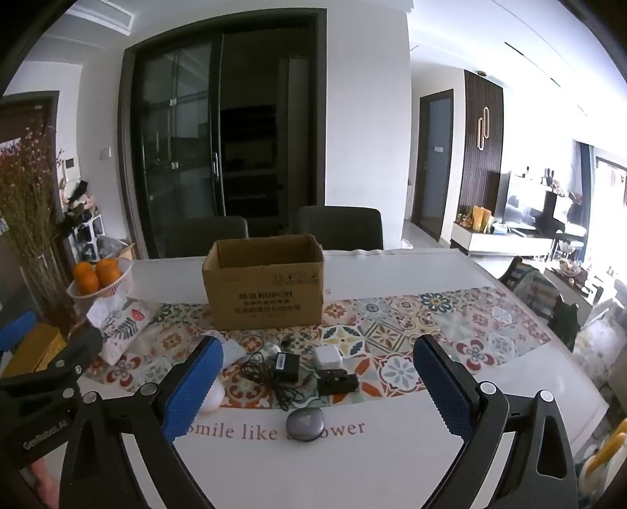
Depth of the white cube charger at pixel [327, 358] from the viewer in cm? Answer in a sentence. The white cube charger at pixel [327, 358] sits about 39.4 centimeters away.
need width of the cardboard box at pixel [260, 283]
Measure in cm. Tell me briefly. About 22.5 centimeters across.
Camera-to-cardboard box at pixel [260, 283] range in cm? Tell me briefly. Depth: 43.6 centimeters.
